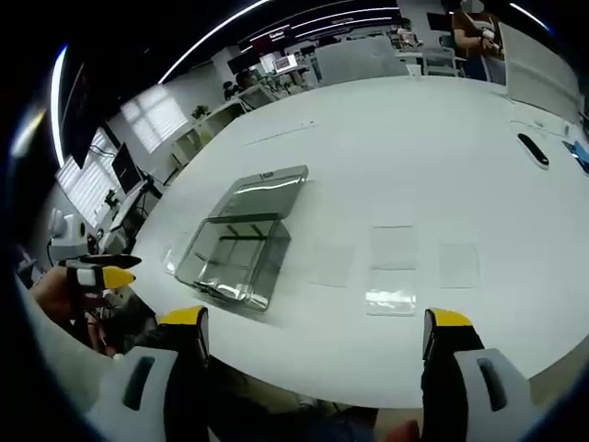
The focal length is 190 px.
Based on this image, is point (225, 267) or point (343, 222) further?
point (225, 267)

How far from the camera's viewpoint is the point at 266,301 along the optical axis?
0.210 m

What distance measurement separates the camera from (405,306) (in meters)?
0.161

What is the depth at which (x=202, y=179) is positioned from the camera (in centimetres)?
58.2

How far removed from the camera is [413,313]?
0.152m

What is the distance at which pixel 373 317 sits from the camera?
167 mm

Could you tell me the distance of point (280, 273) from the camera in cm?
23.8

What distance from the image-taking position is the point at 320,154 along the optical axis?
0.389 metres

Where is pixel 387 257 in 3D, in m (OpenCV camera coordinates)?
(0.087, 0.037, 0.201)

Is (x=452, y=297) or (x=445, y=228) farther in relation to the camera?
(x=445, y=228)

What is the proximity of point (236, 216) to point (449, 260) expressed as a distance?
0.285 m

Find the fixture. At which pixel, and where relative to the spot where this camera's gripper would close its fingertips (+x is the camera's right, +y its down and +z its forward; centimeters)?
[240, 245], offset (-12.2, -2.1, 16.8)

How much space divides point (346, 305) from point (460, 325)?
0.130 m

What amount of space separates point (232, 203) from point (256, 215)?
0.361ft

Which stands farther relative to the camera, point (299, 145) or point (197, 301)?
point (299, 145)

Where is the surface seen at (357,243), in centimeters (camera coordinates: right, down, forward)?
(5.8, 2.4, 22.7)

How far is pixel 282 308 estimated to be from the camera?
0.206m

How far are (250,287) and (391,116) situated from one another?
0.491 meters
